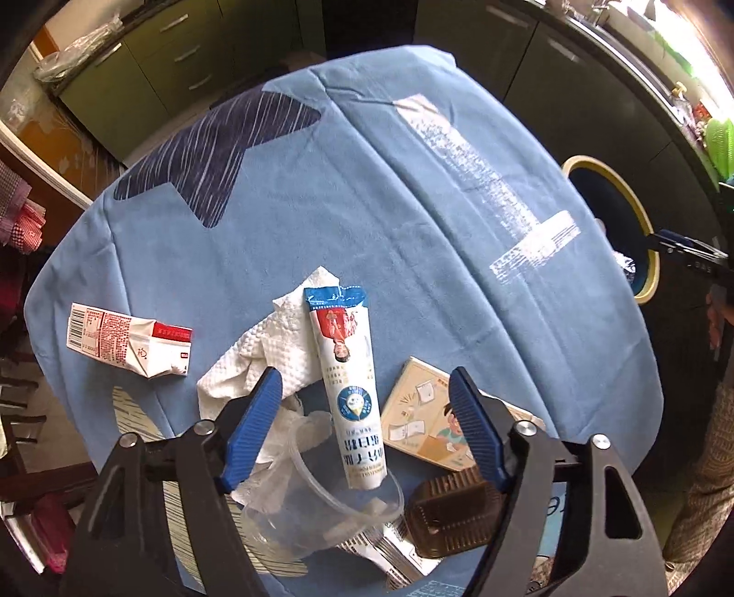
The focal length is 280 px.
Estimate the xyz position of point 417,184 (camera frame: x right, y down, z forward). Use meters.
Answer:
(0.043, -0.093, 0.211)

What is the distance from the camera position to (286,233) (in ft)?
0.66

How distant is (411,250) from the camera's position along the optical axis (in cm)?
20.0

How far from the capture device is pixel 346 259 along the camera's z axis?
0.20 meters

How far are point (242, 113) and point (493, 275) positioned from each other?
0.878 feet

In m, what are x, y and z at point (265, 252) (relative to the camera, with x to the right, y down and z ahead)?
(-0.074, -0.036, 0.199)

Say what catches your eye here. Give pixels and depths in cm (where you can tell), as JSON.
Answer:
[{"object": "crumpled white paper towel", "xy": [266, 354], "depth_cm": 16.5}, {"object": "clear plastic cup", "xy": [321, 505]}, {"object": "blue tablecloth", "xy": [367, 207], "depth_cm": 20.7}, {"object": "small illustrated box", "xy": [422, 413], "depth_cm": 16.2}, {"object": "brown ribbed plastic tray", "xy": [450, 515], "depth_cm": 13.4}, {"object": "printed foil wrapper", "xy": [390, 551]}]

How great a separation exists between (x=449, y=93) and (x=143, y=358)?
356 millimetres

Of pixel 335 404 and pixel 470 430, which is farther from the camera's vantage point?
pixel 335 404

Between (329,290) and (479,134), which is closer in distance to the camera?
(329,290)

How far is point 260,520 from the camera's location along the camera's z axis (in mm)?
155

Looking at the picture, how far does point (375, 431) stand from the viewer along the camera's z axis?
5.60 inches

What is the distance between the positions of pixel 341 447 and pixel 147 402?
0.17 m

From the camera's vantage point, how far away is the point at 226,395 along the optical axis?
16.3cm

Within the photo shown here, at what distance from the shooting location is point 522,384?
0.587ft

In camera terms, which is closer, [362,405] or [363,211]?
[362,405]

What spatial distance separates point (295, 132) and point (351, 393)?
0.22 m

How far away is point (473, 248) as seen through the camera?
201mm
